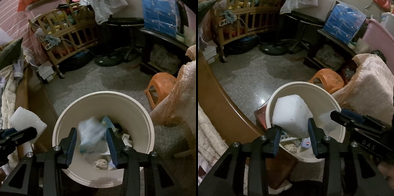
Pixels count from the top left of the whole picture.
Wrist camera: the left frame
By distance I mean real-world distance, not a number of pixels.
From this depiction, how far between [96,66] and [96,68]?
5.6 cm

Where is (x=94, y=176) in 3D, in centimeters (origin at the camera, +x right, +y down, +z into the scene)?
(-0.4, 19.7, 17.2)

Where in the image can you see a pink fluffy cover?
(186, 93)

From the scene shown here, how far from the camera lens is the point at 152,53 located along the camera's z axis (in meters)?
0.639

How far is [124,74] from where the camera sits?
869 mm

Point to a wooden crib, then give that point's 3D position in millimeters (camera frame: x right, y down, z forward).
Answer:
[65, 38], at (-329, -658, 805)

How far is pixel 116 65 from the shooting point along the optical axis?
38.84 inches

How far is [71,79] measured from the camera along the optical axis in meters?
1.003

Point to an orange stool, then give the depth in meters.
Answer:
(160, 87), 0.464 meters

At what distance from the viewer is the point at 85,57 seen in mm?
1049

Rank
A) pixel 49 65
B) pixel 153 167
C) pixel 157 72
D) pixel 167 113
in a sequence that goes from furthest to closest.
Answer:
pixel 49 65 > pixel 157 72 > pixel 167 113 > pixel 153 167

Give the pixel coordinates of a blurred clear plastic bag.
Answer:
[91, 133]

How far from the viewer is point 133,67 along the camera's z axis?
91.4 centimetres

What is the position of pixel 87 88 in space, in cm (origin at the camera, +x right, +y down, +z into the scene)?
(-10.0, -8.6, 85.6)

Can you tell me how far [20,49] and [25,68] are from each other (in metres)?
0.188

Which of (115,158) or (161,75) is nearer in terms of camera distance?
(115,158)

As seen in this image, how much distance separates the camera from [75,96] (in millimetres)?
825

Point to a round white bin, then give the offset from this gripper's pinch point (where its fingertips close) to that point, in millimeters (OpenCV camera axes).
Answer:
(146, 119), offset (137, 3, 87)

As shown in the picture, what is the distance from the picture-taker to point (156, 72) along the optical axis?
0.672m

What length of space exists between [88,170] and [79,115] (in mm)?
189

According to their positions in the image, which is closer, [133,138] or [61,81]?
[133,138]

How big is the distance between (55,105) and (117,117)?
0.667 meters
